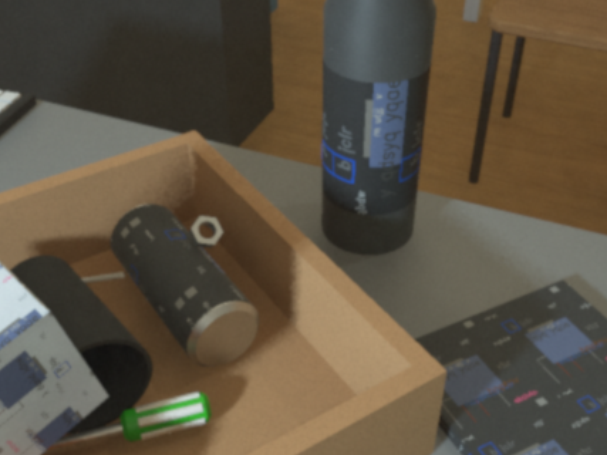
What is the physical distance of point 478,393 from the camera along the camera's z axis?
19.12 inches

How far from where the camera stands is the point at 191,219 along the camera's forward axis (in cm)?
64.3

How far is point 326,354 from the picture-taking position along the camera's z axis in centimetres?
51.6

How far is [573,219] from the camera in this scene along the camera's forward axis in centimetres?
195.7

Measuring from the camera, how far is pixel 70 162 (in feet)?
2.352

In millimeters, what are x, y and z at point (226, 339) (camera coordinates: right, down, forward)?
(-50, 72, 500)

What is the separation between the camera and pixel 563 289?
1.840ft

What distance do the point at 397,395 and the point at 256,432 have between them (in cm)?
11.1

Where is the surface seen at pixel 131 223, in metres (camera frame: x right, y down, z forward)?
(-0.123, -0.002, 0.557)

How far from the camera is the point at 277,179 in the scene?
27.29 inches

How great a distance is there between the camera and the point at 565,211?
198.5cm

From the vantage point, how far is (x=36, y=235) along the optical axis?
570 millimetres

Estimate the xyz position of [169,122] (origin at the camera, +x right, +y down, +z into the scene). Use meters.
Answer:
(-0.380, -0.296, 2.226)
